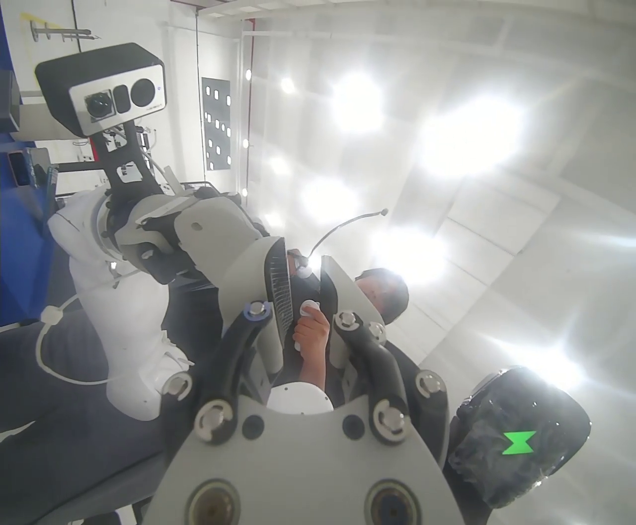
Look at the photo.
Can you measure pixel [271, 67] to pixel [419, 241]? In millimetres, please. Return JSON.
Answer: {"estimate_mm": 5199}
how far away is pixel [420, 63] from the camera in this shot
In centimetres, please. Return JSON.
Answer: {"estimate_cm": 353.6}
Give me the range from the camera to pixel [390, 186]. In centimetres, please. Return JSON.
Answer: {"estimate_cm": 454.9}
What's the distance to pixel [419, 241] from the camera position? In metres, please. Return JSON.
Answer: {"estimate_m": 4.876}
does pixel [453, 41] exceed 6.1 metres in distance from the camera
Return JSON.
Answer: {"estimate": false}
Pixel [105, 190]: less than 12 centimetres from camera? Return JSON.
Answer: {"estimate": false}
